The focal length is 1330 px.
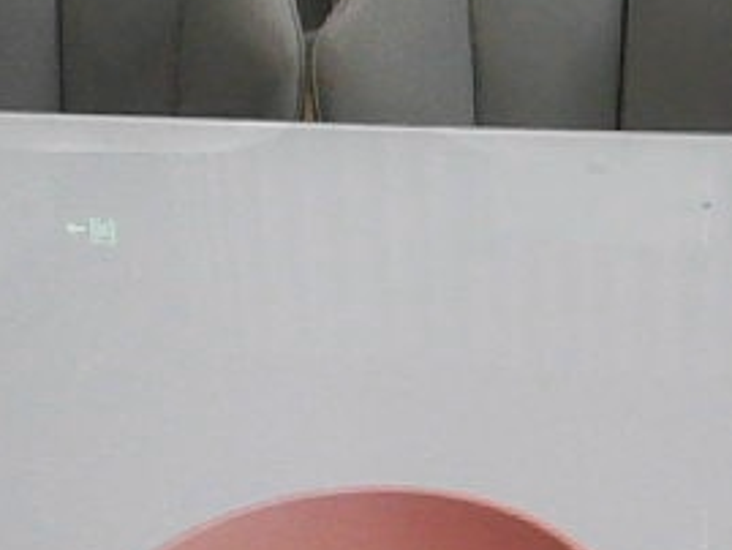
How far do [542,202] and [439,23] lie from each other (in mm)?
415

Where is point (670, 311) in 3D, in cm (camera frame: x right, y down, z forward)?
(14.4, 1.7, 61.8)

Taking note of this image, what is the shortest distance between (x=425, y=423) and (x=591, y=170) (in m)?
0.318

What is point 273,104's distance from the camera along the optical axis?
43.50 inches

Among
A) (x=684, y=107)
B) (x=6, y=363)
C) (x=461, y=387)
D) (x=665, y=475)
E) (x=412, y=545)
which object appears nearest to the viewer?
(x=412, y=545)

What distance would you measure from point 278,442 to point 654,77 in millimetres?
711

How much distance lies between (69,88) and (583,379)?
2.660ft

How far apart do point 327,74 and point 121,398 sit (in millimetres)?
572

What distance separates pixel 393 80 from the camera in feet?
3.655

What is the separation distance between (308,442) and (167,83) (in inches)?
28.69

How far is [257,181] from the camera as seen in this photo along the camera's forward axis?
2.666 feet

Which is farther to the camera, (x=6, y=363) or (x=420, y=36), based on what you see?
(x=420, y=36)

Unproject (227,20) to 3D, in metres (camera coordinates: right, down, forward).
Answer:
(-0.113, -0.210, 1.134)

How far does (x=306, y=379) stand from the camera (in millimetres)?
576

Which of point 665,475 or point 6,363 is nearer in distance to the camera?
point 665,475

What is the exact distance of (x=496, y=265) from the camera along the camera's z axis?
2.226ft

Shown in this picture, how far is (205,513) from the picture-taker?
1.601 feet

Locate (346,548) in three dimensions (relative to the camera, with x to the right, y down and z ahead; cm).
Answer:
(-0.6, 8.2, 39.8)

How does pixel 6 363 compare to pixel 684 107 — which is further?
pixel 684 107

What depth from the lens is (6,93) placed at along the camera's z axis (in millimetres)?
1250

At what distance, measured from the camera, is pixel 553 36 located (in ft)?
3.764

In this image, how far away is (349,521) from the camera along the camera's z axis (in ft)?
1.303

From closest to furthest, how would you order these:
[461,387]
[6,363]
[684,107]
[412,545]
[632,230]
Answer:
[412,545] → [461,387] → [6,363] → [632,230] → [684,107]
